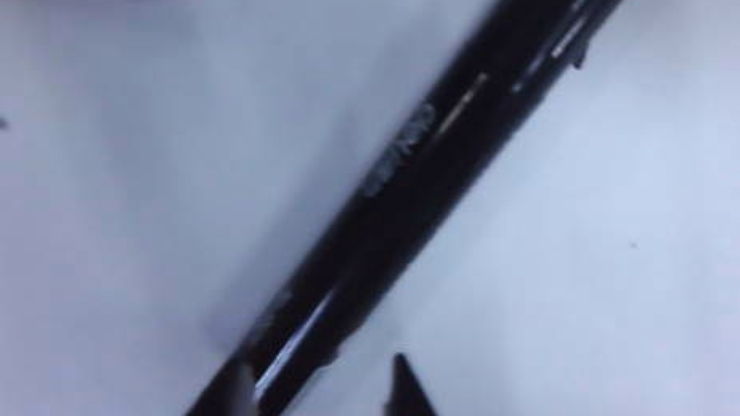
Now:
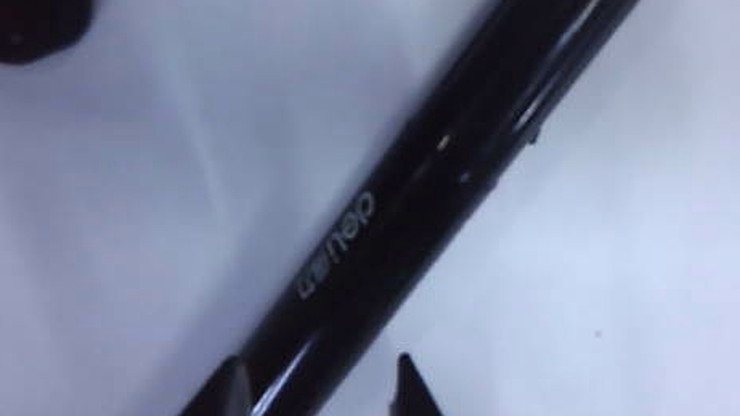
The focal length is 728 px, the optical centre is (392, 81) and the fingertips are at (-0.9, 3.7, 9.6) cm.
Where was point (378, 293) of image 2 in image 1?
[435, 194]
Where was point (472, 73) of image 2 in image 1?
out of view
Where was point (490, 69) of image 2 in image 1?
out of view
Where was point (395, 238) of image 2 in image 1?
[451, 146]
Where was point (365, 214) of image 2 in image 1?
[426, 122]
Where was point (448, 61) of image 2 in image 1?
out of view
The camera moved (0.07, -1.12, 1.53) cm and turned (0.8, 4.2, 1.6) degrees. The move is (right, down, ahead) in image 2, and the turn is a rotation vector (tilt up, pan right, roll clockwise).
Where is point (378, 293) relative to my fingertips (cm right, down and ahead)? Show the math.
Same point in image 1: (435, 194)
Lens distortion: small
With the camera's turn undone = (435, 194) rotated by (-0.8, -4.2, -1.6) degrees = (385, 204)
Parallax in y = 204 - 293 = -89 px
Pixels from centre = 204 - 81 = 123 px
Depth = (focal length × move down - pixels from centre × move ahead) / parallax = (728 × (-1.12) - 123 × 1.53) / (-89) = (-815.36 - 188.19) / (-89) = -1003.55 / (-89) = 11.3 cm
Right of the camera = (x - centre x) × depth / focal length = (378 - 392) × 11.3 / 728 = -0.2 cm
Down from the camera = (y - centre y) × depth / focal length = (293 - 81) × 11.3 / 728 = 3.3 cm
From the fingertips = (right, down, depth) - fingertips = (-0.2, 3.3, 11.3) - (-0.9, 3.7, 9.6) = (0.7, -0.4, 1.7) cm
If I closed now, would that point be between the fingertips? no
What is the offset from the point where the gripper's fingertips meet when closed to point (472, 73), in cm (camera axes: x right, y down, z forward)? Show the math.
Same point in image 1: out of view, so can't triangulate
Estimated depth ≈ 10.3 cm
Right of the camera = (x - centre x) × depth / focal length = (472 - 392) × 10.3 / 728 = 1.1 cm
Down from the camera = (y - centre y) × depth / focal length = (73 - 81) × 10.3 / 728 = -0.1 cm
From the fingertips = (right, down, depth) - fingertips = (1.1, -0.1, 10.3) - (-0.9, 3.7, 9.6) = (2.0, -3.8, 0.7) cm
If I closed now, would that point be between the fingertips? no
